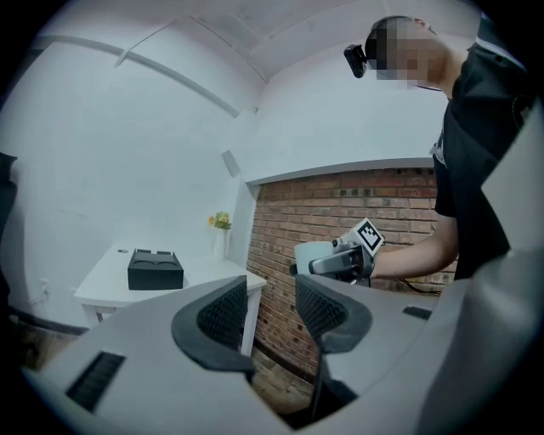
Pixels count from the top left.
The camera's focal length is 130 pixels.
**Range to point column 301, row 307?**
10 centimeters.

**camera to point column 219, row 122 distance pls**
94 centimeters.

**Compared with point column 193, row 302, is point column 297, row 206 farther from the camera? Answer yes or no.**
Yes.

